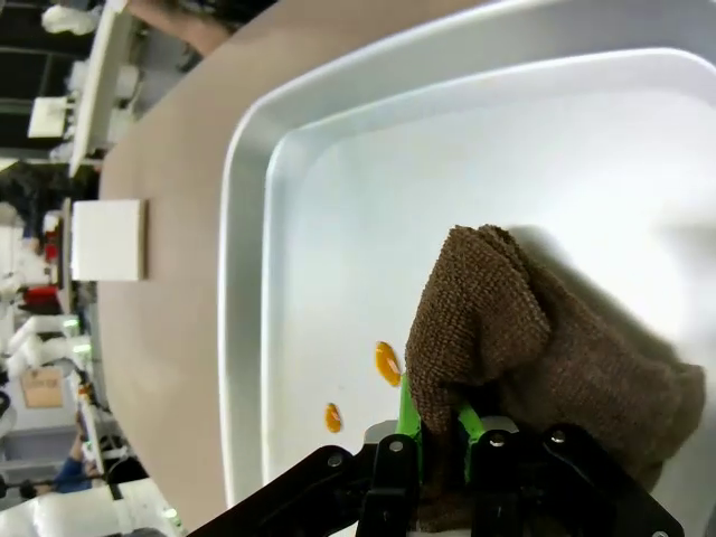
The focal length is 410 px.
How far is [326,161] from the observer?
0.717 ft

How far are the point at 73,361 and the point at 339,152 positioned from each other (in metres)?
2.245

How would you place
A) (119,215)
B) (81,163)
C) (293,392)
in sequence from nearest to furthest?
1. (293,392)
2. (119,215)
3. (81,163)

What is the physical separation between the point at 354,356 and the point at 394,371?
1.06 inches

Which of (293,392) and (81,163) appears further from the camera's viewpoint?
(81,163)

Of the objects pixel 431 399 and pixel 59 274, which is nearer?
pixel 431 399

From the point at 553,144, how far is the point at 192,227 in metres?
0.317

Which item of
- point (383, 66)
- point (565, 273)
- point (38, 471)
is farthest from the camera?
point (38, 471)

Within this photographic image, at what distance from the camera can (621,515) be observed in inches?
2.43

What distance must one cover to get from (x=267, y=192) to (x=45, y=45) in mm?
6467

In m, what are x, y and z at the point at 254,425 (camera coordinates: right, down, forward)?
(-0.068, 0.102, 0.270)

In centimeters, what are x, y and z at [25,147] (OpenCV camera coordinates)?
(-446.4, -182.6, 407.5)

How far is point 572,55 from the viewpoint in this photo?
0.384ft

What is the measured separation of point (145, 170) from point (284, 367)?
0.400 metres

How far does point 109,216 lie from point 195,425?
0.286 meters

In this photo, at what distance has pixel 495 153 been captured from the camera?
14.6 cm

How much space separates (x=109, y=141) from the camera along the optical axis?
4.472 ft

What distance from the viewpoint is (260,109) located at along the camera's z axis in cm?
22.5

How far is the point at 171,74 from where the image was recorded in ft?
9.091

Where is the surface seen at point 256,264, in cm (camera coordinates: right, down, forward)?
(-6.3, -1.1, 26.4)

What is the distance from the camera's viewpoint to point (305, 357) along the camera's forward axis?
233 millimetres

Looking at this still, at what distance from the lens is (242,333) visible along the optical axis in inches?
10.37
